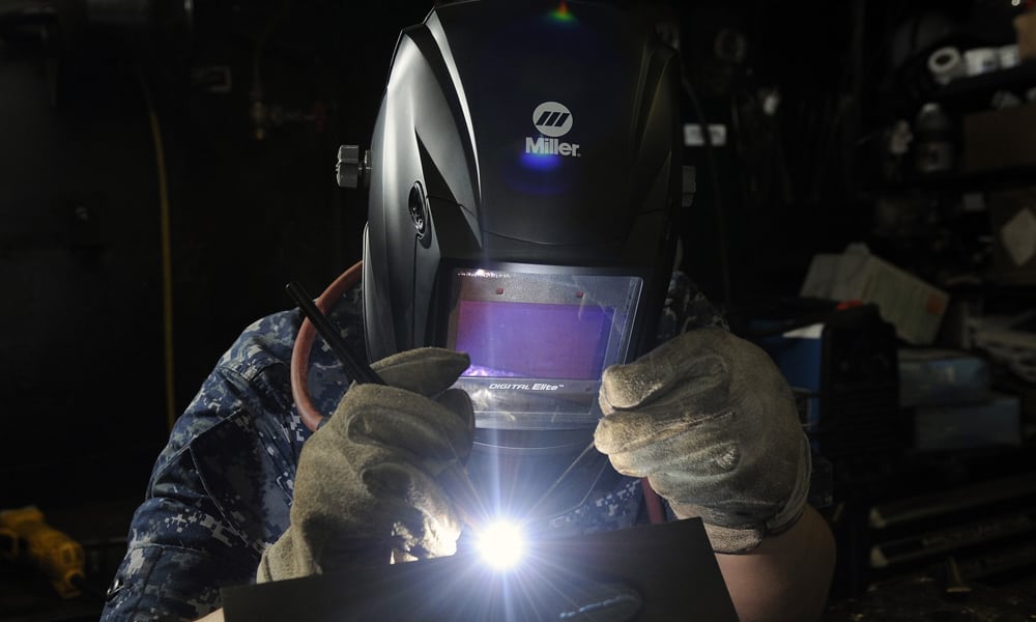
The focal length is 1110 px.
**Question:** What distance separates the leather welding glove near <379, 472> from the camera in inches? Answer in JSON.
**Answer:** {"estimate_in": 24.7}

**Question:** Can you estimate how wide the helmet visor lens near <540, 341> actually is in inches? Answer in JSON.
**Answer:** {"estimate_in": 4.9}

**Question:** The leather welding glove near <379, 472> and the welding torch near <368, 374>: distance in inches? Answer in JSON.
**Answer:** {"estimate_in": 2.4}

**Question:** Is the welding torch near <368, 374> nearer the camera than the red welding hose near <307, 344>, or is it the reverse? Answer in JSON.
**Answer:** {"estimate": "welding torch"}

